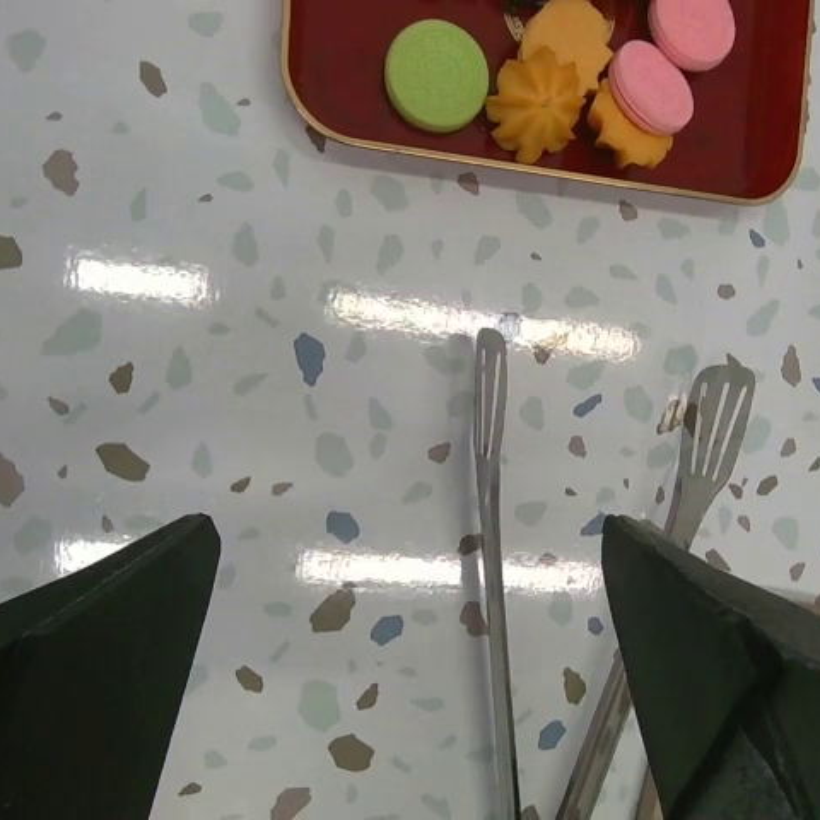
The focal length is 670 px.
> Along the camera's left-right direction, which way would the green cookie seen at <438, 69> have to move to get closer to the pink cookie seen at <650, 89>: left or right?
right
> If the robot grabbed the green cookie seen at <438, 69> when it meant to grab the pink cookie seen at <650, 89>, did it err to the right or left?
left
